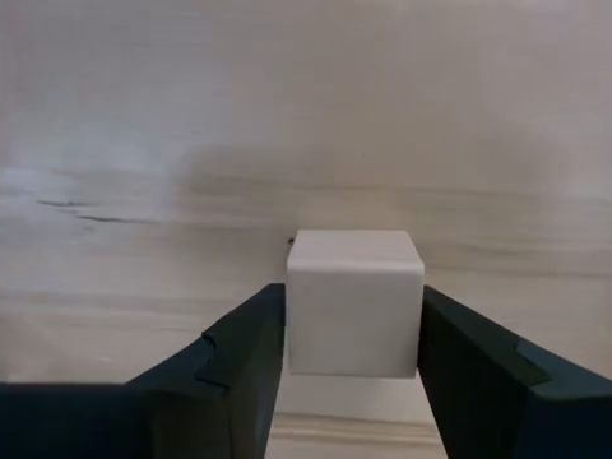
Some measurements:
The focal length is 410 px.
In this image, the depth of point (290, 423) is roughly 0.139 m.
The distance of point (347, 65) from point (175, 334) is about 0.096 m.
Point (175, 334) has a depth from the camera of 0.133 m.
The distance from the camera to point (349, 388) is 0.133 m.
From the viewpoint of this photo, point (230, 302) is 0.128 m away.
Point (309, 408) has a depth from the camera of 0.137 m.
